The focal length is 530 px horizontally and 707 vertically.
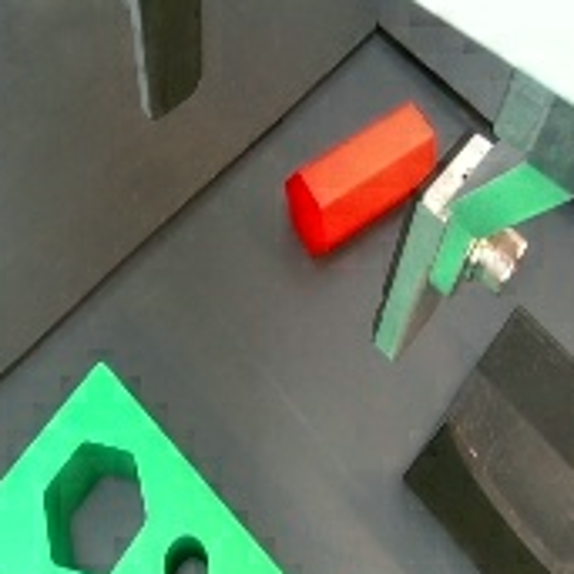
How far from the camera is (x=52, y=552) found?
249 mm

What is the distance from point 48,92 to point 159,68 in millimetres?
199

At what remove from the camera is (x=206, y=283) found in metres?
0.370

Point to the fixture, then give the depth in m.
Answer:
[548,488], 0.331 m

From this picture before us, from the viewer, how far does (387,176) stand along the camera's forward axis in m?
0.373

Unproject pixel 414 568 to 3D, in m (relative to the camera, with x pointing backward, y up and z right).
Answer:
(-0.311, -0.124, 0.074)

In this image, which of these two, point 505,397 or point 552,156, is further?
point 505,397

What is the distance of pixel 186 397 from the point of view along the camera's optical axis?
33.6 centimetres

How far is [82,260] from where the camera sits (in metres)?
0.345

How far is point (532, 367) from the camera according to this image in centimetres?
34.2

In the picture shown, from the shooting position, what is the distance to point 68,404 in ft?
0.905

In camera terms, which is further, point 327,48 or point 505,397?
point 327,48

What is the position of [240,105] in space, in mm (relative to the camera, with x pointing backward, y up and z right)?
(-404, 104, -36)

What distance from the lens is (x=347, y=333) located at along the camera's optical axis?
366 mm

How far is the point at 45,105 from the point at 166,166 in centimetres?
8.7

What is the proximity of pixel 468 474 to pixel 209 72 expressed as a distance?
266mm

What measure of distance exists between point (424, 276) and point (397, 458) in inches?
9.19

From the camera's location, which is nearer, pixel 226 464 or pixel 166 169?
pixel 226 464
